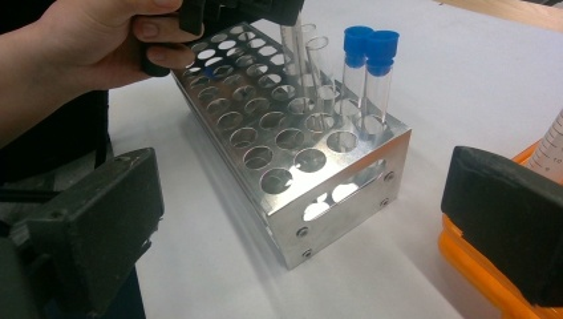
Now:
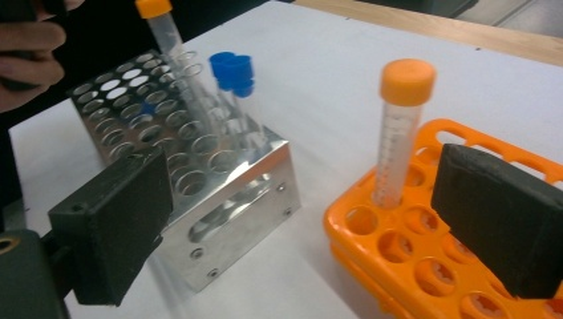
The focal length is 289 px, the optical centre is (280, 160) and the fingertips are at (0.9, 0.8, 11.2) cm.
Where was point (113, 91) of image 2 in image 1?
[210, 60]
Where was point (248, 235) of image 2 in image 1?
[347, 221]
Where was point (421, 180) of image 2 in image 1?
out of view
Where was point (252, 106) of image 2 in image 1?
[387, 87]
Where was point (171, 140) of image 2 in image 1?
[281, 114]
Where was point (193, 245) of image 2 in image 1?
[302, 223]
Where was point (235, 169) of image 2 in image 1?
[356, 151]
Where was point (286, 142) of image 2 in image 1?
[409, 129]
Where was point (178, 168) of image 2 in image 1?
[292, 143]
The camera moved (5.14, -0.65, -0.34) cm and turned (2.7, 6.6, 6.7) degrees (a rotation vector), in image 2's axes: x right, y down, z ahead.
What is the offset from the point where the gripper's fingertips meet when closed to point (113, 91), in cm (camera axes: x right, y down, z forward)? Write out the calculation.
Same point in image 1: (210, 60)
Lens distortion: small
Without the rotation = (210, 60) rotated by (-2.7, -6.6, -6.7) degrees = (164, 83)
Shift in x = 164 - 113 = 51 px
Pixels from centre = 164 - 280 = -116 px
Depth = (focal length × move right - pixels from centre × move ahead) / shift = (289 × 5.14 - (-116) × (-0.34)) / 51 = (1485.46 - 39.44) / 51 = 1446.02 / 51 = 28.4 cm
Right of the camera ≈ -16.6 cm
Down from the camera ≈ -6.9 cm
Offset = (right, down, depth) - fingertips = (-16.6, -6.9, 28.4) - (0.9, 0.8, 11.2) = (-17.5, -7.7, 17.2) cm
Between the fingers? no
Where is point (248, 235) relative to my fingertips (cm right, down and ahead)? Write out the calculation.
Same point in image 1: (347, 221)
Lens distortion: small
Without the rotation = (347, 221) rotated by (-2.7, -6.6, -6.7) degrees = (321, 228)
Shift in x = 321 - 248 = 73 px
Pixels from centre = 321 - 280 = 41 px
Depth = (focal length × move right - pixels from centre × move ahead) / shift = (289 × 5.14 - 41 × (-0.34)) / 73 = (1485.46 - (-13.94)) / 73 = 1499.4 / 73 = 20.5 cm
Right of the camera = (x - centre x) × depth / focal length = (248 - 280) × 20.5 / 289 = -2.3 cm
Down from the camera = (y - centre y) × depth / focal length = (235 - 160) × 20.5 / 289 = 5.3 cm
Offset = (right, down, depth) - fingertips = (-2.3, 5.3, 20.5) - (0.9, 0.8, 11.2) = (-3.2, 4.5, 9.3) cm
Between the fingers? no
